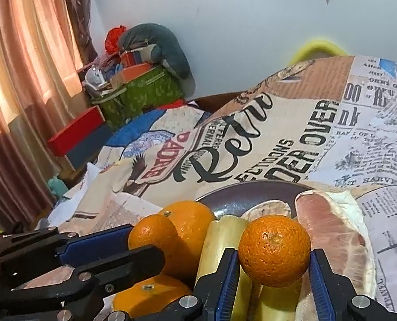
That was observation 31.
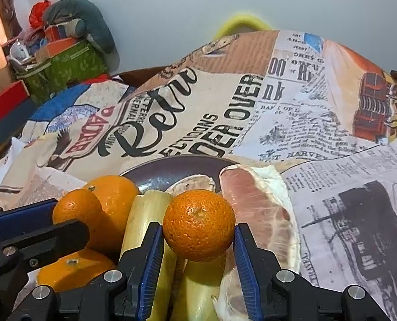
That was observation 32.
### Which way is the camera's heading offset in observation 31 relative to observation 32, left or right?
Left.

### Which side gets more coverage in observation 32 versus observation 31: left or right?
Right.

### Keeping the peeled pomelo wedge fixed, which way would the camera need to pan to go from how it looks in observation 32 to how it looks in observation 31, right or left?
Left.

